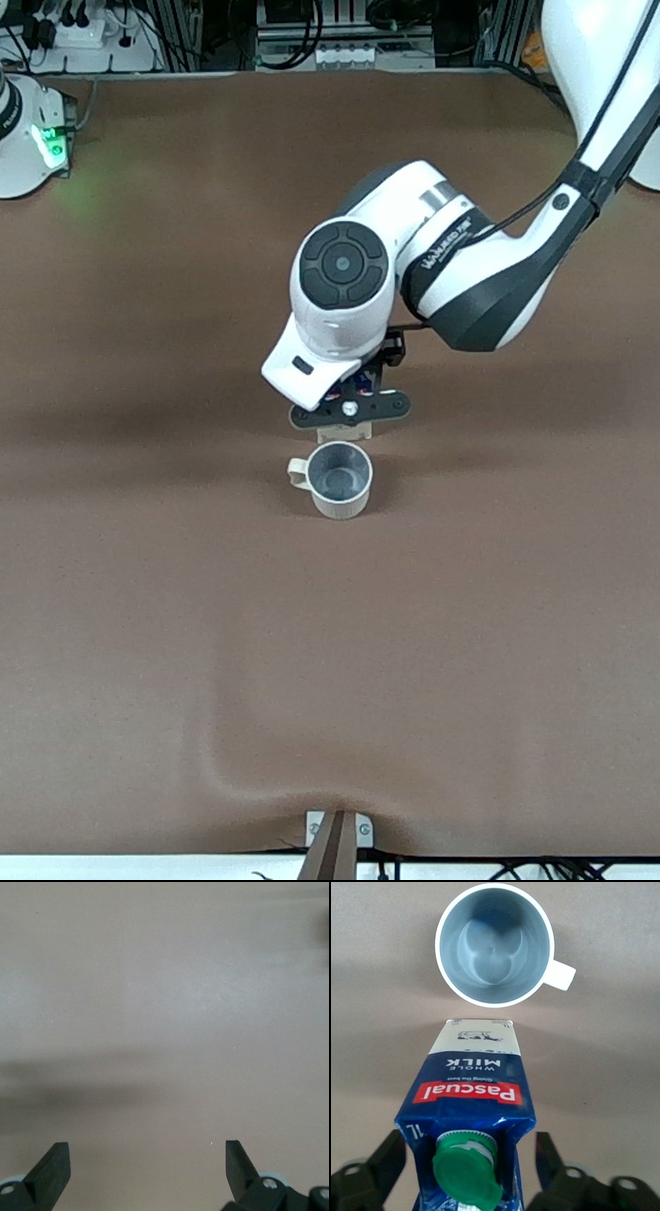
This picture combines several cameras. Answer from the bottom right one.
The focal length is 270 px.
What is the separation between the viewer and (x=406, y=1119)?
122 mm

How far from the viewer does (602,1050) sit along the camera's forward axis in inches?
12.43

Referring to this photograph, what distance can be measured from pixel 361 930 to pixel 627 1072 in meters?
0.338

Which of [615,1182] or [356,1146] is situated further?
[356,1146]

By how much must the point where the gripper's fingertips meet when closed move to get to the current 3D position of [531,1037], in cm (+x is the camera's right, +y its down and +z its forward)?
(5.7, -7.4, 14.5)

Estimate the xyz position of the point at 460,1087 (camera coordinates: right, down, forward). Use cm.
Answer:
(-1.9, 2.2, 14.5)

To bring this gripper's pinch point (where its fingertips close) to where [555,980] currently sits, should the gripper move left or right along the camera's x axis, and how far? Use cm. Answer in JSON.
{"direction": "right", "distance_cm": 6.1}

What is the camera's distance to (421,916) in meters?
0.263

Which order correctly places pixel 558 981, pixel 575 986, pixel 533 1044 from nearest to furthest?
pixel 558 981, pixel 575 986, pixel 533 1044

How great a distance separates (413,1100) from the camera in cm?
13.5

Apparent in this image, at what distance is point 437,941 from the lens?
7.14 inches

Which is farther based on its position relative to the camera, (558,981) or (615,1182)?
(558,981)

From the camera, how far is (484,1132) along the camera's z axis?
0.408 ft

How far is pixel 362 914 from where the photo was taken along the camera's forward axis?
261mm

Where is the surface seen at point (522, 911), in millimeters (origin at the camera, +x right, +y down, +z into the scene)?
(21, -104, 206)

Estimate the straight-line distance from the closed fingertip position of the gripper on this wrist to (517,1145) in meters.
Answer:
0.214

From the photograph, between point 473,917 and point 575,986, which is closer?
point 473,917

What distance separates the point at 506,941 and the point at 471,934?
1.42 inches

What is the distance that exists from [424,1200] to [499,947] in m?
0.232

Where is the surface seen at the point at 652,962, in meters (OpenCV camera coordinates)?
(0.166, -0.088, 0.284)

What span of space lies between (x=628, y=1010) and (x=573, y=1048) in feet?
0.237

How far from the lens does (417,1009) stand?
295mm

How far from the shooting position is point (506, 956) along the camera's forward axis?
276mm

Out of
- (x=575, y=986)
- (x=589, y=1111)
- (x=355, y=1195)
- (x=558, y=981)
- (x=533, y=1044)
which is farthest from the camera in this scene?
(x=589, y=1111)

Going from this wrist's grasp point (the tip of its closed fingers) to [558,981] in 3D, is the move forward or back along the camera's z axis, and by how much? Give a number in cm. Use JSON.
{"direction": "forward", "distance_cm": 4.0}

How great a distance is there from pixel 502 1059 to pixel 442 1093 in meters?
0.055

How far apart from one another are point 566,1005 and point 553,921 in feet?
0.285
